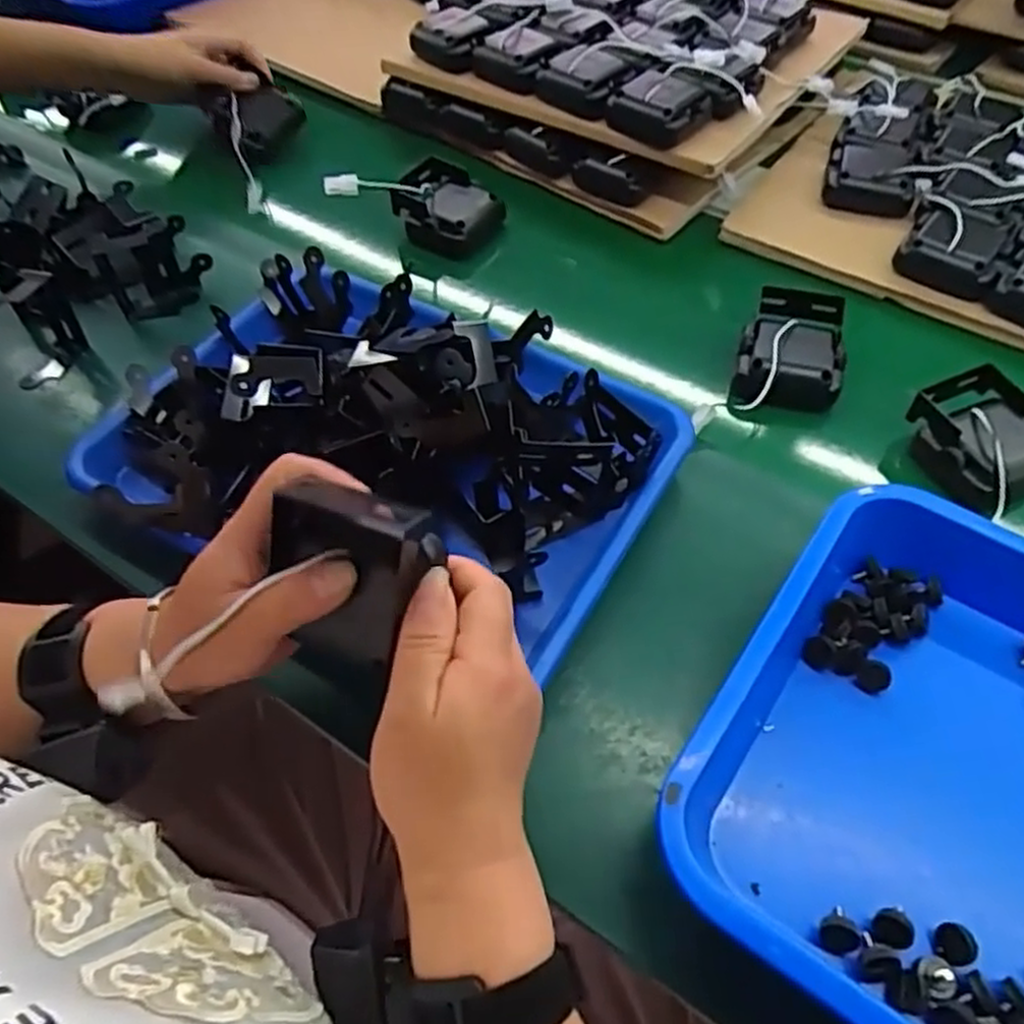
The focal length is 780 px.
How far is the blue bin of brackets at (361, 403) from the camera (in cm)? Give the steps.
Edge pixels: (128, 371), (640, 529)
Real span ~ 33.0 cm
Span in pixels = sqrt((640 - 128)**2 + (529 - 371)**2) = 536 px
Depth = focal length * real span / span in pixels = 780 * 33.0 / 536 = 48.0 cm
